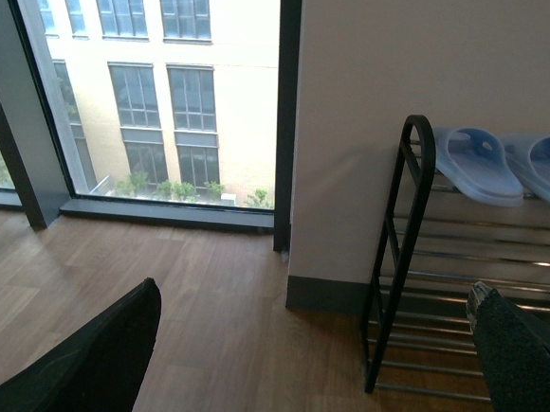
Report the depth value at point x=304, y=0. about 55.7 centimetres
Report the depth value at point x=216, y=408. about 70.4 centimetres
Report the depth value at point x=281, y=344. about 83.2 centimetres
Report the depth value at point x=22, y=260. about 109.9 centimetres
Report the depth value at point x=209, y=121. about 117.1 centimetres
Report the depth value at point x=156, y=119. about 119.9 centimetres
